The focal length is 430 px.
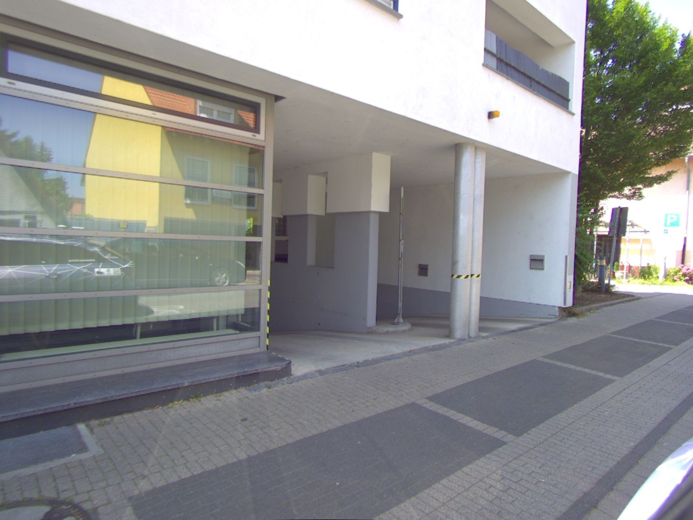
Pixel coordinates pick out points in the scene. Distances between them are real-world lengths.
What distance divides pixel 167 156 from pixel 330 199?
14.7 ft

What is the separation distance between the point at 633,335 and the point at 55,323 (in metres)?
8.38

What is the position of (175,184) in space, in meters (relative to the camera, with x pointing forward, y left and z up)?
(4.39, 1.78, 0.75)

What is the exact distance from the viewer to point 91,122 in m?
3.83

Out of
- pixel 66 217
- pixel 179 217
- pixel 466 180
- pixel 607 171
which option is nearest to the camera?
pixel 66 217

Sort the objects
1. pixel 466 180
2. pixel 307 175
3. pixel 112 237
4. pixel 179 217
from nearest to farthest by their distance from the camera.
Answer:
pixel 112 237 → pixel 179 217 → pixel 466 180 → pixel 307 175

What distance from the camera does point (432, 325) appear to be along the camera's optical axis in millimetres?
8489

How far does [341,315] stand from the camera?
8.51m

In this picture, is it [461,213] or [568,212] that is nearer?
[461,213]

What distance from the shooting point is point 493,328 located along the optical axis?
25.9 feet

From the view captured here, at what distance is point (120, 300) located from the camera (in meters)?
4.09

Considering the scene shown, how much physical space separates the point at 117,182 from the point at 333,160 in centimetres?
505

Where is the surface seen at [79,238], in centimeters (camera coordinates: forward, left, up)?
(379, 242, 19)

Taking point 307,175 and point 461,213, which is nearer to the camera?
point 461,213

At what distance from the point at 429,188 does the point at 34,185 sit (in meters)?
9.61

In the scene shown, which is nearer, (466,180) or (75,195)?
(75,195)

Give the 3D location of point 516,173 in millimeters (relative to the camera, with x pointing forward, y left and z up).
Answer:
(9775, -3789, 1851)

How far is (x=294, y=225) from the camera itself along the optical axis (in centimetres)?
967

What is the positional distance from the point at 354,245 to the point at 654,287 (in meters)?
14.1

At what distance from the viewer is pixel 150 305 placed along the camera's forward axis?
4292mm

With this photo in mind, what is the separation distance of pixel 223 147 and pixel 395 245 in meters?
8.40

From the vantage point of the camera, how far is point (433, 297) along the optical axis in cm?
1167

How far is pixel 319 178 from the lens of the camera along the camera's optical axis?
9307 millimetres
